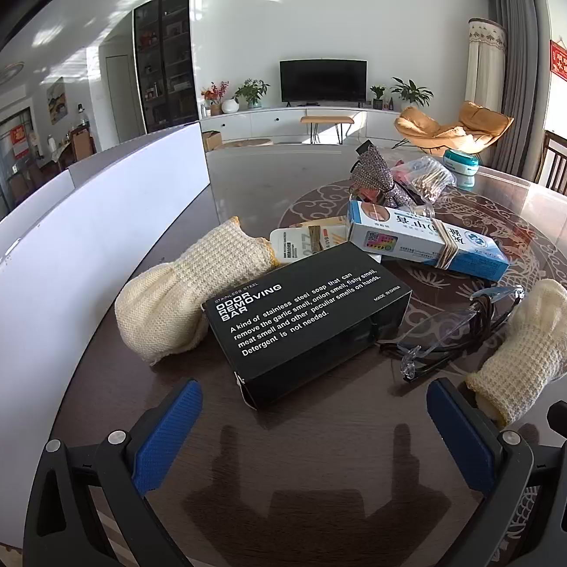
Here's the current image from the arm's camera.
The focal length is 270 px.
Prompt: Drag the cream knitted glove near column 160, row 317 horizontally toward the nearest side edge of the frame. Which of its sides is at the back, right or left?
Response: right

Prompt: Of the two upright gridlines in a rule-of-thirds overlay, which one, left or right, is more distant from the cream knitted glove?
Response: right

